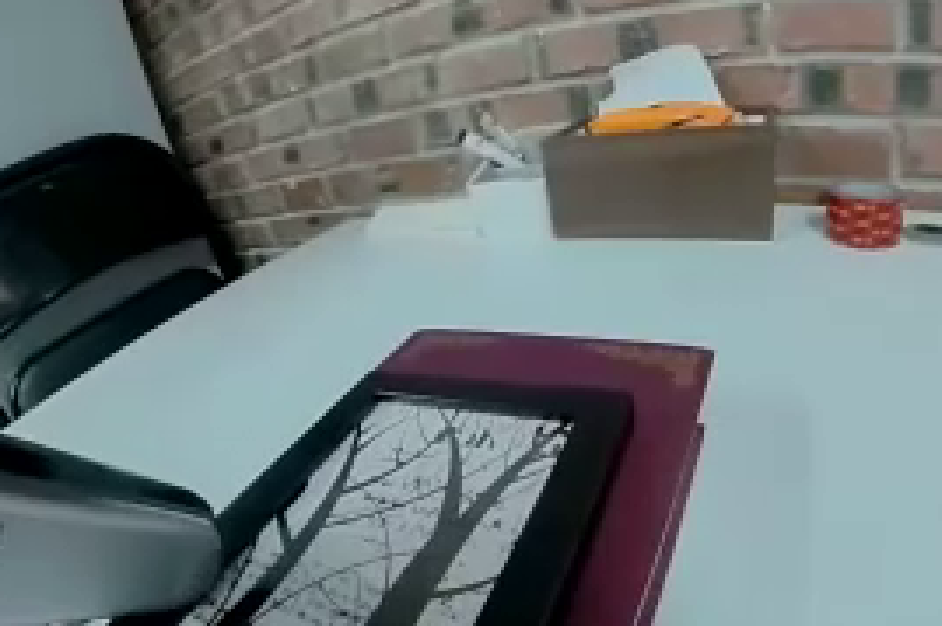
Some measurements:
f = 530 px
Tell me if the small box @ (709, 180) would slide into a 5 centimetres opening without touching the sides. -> No.
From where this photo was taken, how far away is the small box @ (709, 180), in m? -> From where the picture was taken, the small box @ (709, 180) is about 0.399 metres away.
